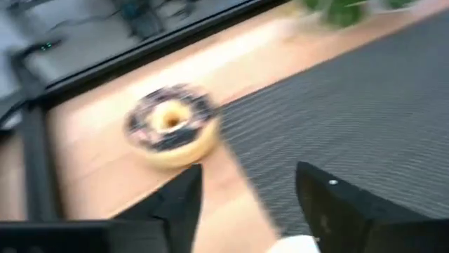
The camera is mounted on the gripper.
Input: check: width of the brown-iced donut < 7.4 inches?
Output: yes
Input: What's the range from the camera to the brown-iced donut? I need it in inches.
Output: 7.6
